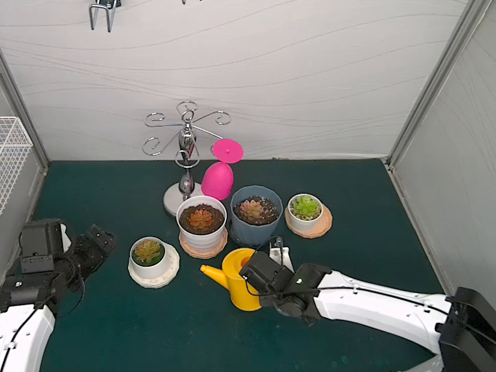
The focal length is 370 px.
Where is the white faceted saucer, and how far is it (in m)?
(172, 268), 0.983 m
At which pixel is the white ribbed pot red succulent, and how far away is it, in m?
(202, 219), 0.958 m
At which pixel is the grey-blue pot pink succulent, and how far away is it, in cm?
(254, 211), 98.0 cm
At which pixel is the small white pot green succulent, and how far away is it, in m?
(304, 209), 0.983 m
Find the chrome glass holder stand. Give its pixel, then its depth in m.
(186, 134), 0.910 m
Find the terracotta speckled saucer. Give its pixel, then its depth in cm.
(199, 255), 99.8 cm
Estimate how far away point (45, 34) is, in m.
0.94
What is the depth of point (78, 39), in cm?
94.9
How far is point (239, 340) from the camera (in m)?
0.87
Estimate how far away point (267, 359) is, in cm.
83.5
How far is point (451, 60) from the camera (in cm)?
97.0
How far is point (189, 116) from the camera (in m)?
0.88
